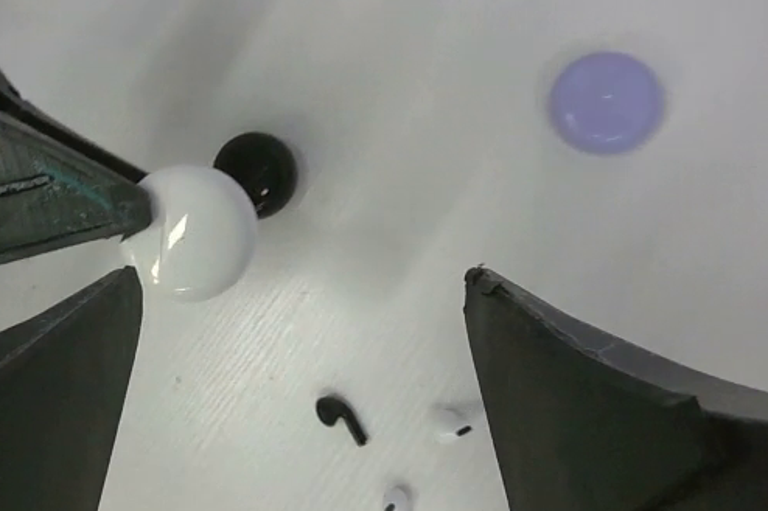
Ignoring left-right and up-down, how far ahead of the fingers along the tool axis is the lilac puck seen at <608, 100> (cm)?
13.8 cm ahead.
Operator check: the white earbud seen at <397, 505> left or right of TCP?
Right, I think.
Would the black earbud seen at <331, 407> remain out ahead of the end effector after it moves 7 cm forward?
No
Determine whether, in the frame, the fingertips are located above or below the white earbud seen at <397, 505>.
In the frame, the fingertips are above the white earbud seen at <397, 505>.
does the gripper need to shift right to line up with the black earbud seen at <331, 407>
Yes
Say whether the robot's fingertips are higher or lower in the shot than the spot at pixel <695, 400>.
The robot's fingertips are higher in the shot.
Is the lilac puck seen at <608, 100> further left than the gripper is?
No
